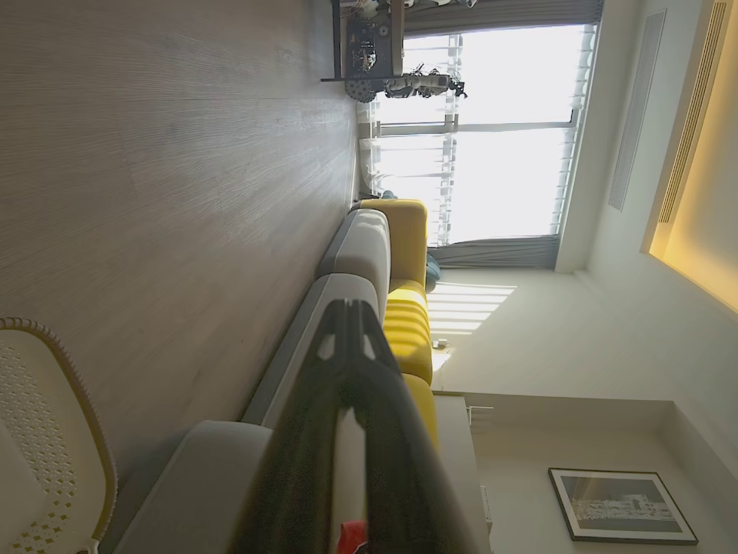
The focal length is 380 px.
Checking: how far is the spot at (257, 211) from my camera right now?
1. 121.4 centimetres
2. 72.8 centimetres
1.
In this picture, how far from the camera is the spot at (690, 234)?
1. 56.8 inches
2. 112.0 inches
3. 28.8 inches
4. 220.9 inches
2.
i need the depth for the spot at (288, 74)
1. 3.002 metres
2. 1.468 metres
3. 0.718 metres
2.
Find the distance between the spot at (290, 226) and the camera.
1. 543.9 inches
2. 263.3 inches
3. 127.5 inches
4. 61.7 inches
4.
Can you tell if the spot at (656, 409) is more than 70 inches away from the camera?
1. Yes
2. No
1.
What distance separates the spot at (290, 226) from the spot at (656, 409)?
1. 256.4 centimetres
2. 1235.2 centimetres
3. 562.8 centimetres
1.
